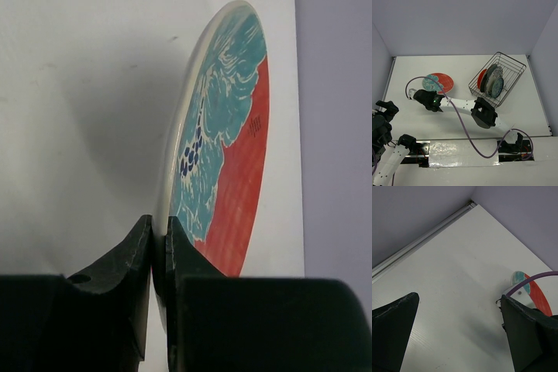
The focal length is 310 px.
From this vantage point, how far off is the floral plate at (223, 155)? No need to be exact. Tell me briefly.
It's roughly 9 inches from the lens.
Tell me the distance from the camera to the point at (20, 199). No need to be exact. Tell me briefly.
The camera is 7 inches from the point at (20, 199).
What's the distance from my viewpoint to the point at (253, 69)? No need to be exact. Tell me briefly.
It's roughly 9 inches from the lens.
Please report how much more distance separates the camera from the point at (299, 47) than from the point at (142, 189). No need to be exact. Tell me briefly.
I'd say 8 inches.
Of the two, the point at (149, 198) and the point at (280, 167), which one is farther back? Tell me briefly.
The point at (280, 167) lies farther out.
Work out how far the point at (137, 158) is from the camera's viewpoint. No need to be exact. Tell me briefly.
The depth is 10 inches.
How far does the point at (299, 47) sit from the point at (280, 167)? No need to be exact. Tell me briefly.
roughly 7 inches
